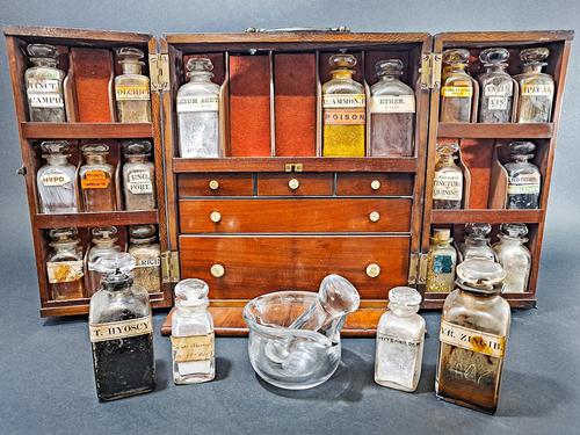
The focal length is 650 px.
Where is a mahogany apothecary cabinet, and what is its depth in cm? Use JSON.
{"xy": [283, 161], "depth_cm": 63.8}
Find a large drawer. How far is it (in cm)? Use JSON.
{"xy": [296, 215], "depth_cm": 65.7}
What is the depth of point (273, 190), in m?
0.652
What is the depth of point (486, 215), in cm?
66.3
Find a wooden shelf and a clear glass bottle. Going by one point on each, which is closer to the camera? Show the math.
Wooden shelf: pixel (305, 161), depth ≈ 63.8 cm
Clear glass bottle: pixel (473, 338), depth ≈ 50.5 cm
Comparison: 50.5 < 63.8
Answer: clear glass bottle
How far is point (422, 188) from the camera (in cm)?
64.9
